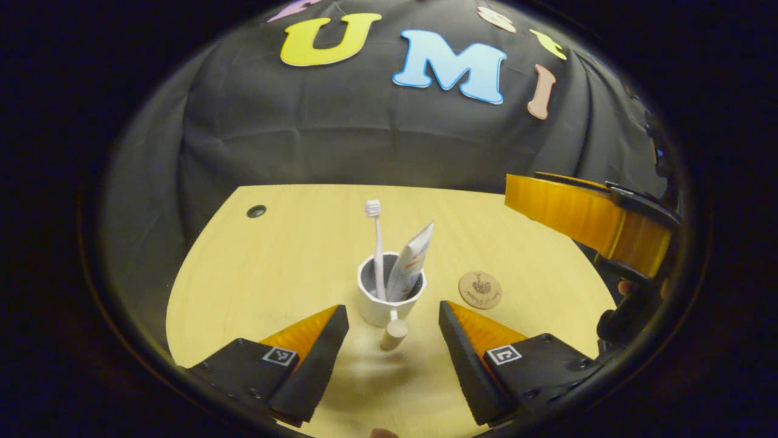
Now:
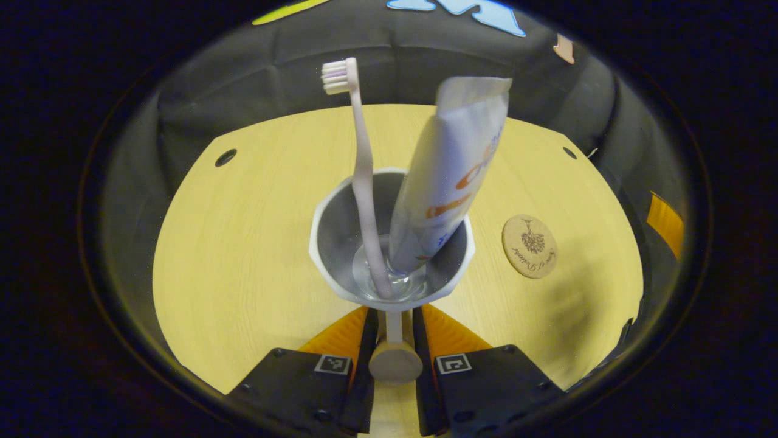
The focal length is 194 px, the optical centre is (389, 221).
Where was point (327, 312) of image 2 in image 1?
hidden
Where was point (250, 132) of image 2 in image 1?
[275, 192]
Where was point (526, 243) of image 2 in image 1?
[475, 288]
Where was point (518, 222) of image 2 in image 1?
[471, 275]
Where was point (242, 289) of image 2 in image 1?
[280, 309]
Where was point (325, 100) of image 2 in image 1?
[337, 175]
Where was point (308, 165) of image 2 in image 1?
[329, 231]
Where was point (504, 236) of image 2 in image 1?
[460, 284]
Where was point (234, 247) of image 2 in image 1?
[273, 280]
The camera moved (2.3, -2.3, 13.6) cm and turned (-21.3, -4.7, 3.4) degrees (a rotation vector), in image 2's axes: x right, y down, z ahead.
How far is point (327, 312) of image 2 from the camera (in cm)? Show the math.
In image 1: hidden, so can't triangulate
Depth ≈ 16.1 cm
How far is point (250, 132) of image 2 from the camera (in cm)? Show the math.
In image 1: (275, 192)
Lens distortion: too large to triangulate
Depth ≈ 33.7 cm
